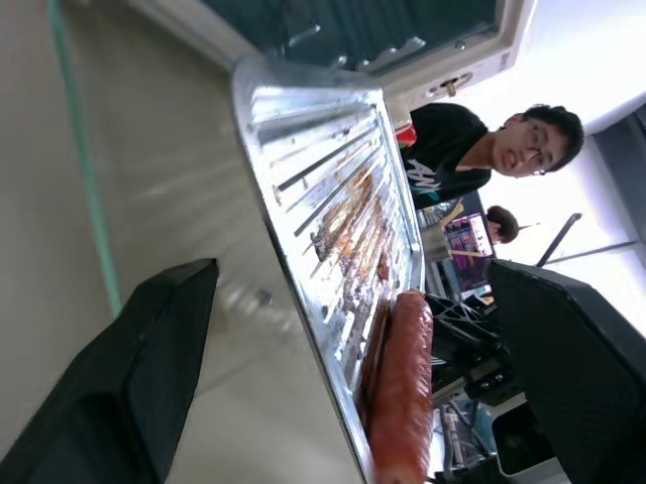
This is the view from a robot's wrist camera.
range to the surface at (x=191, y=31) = 20.4 cm
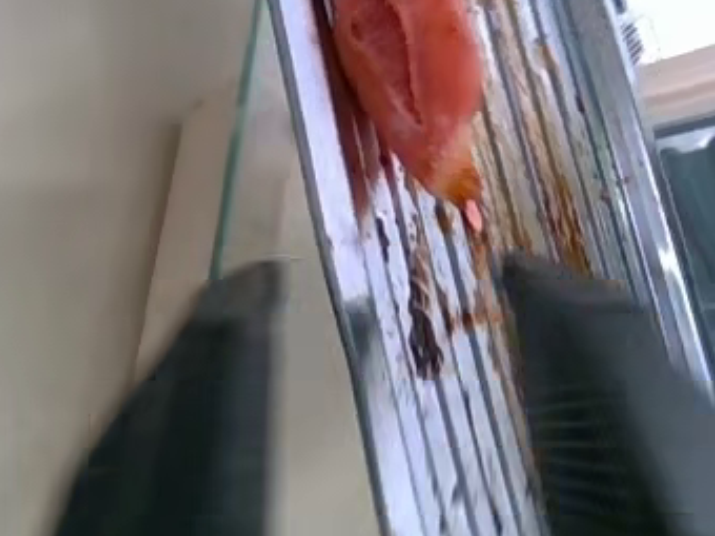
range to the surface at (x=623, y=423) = 6.7 cm
